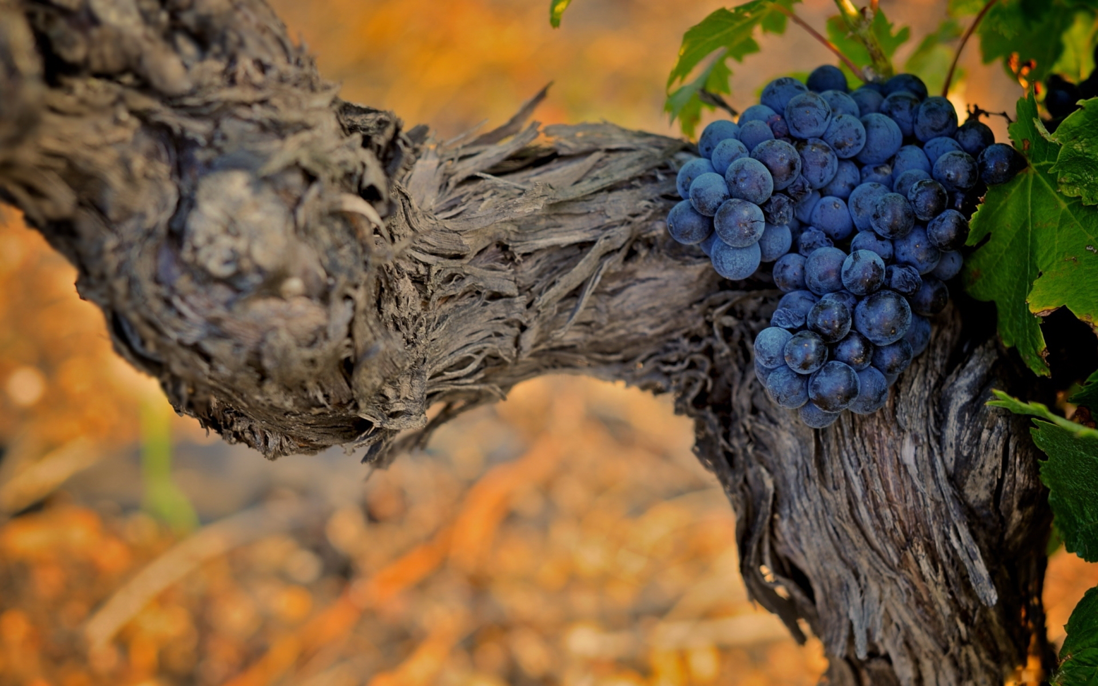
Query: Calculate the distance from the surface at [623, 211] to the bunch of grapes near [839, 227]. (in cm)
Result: Approximately 7.7 cm.
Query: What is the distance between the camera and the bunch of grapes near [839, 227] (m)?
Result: Approximately 0.324 m.
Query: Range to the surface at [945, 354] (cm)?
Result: Approximately 34.7 cm.
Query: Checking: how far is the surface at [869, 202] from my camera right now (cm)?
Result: Approximately 32.0 cm.
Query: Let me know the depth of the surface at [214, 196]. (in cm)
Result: Approximately 25.1 cm.
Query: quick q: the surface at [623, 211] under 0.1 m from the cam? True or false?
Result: False.
